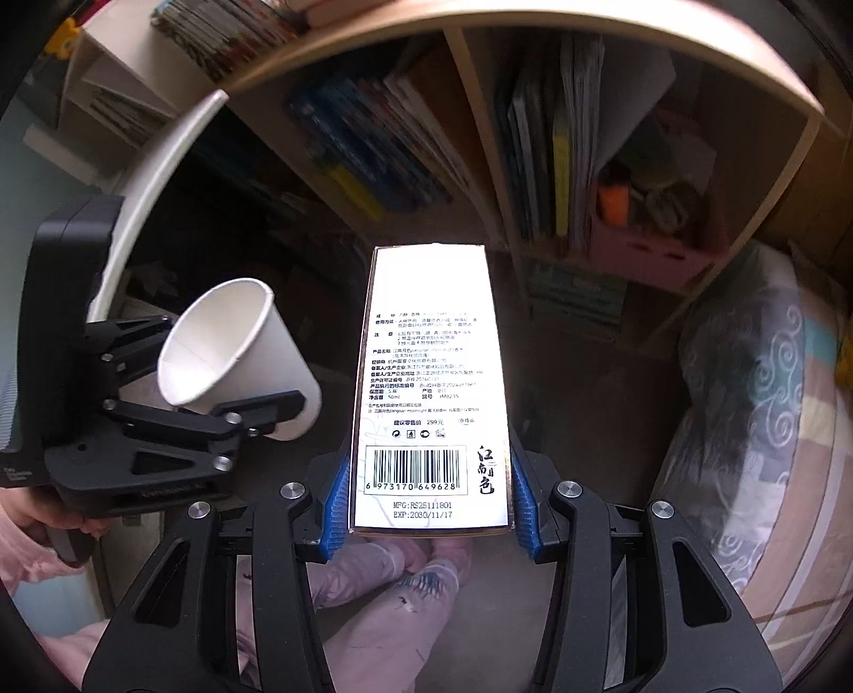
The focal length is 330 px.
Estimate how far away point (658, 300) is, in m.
0.512
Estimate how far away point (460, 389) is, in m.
0.096
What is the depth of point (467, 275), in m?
0.119
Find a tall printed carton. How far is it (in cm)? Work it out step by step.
Pixel: (432, 384)
Edges: (355, 393), (504, 387)
Span in pixels = √((504 − 355)² + (393 − 387)²) = 149 px
Real span ≈ 4.5 cm
Depth = focal length × real span / span in pixels = 330 × 4.5 / 149 = 10.0 cm
